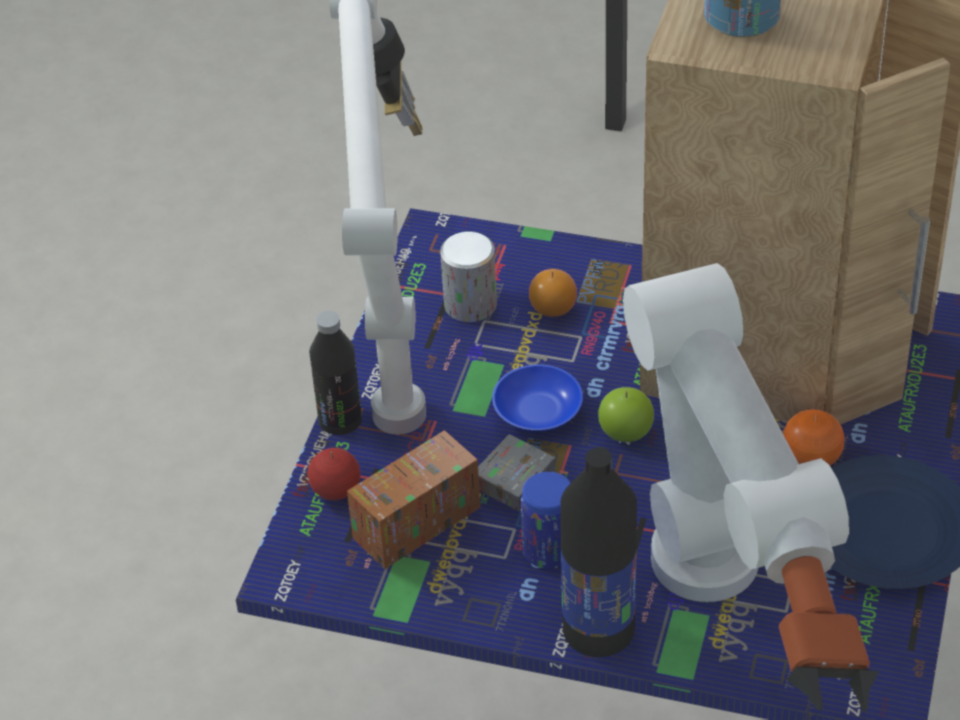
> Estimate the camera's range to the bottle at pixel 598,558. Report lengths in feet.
It's 8.2 ft away.
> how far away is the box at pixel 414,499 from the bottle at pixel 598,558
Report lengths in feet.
Somewhere around 1.0 ft.
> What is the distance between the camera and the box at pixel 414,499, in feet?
Roughly 8.9 ft.
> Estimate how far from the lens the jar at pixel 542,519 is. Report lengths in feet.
Roughly 8.8 ft from the viewpoint.
